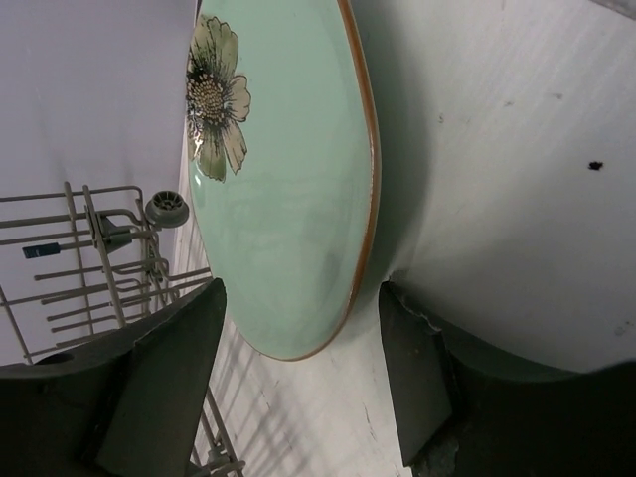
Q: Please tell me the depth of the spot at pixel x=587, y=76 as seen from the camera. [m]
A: about 0.085 m
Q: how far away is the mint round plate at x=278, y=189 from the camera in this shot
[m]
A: about 0.202 m
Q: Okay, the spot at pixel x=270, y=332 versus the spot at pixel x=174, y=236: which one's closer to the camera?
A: the spot at pixel x=270, y=332
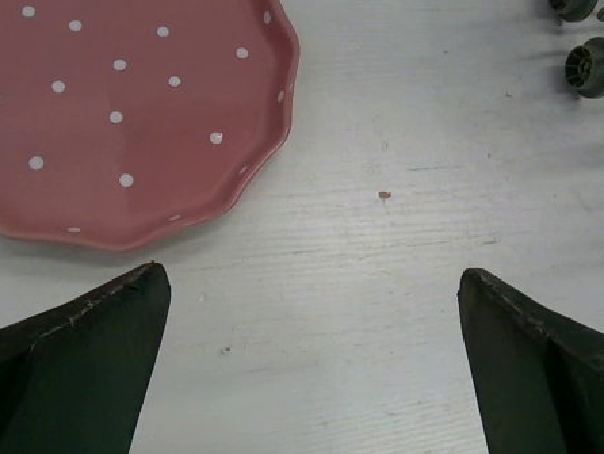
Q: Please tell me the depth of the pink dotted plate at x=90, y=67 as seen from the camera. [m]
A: about 0.279 m
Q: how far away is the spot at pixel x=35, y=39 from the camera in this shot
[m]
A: about 0.277 m
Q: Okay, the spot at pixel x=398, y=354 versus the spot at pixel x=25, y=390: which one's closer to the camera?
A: the spot at pixel x=25, y=390
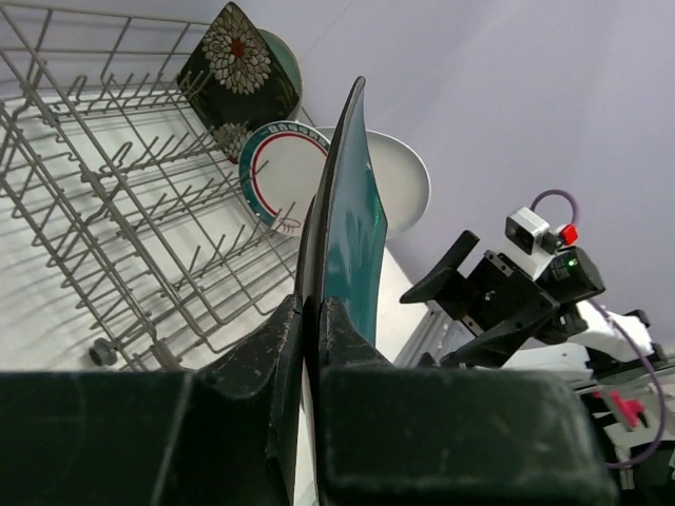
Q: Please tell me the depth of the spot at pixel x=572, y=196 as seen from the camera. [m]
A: about 0.859 m
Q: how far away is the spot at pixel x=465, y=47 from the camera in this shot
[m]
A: about 0.860 m
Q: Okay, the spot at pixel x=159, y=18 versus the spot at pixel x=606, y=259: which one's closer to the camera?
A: the spot at pixel x=159, y=18
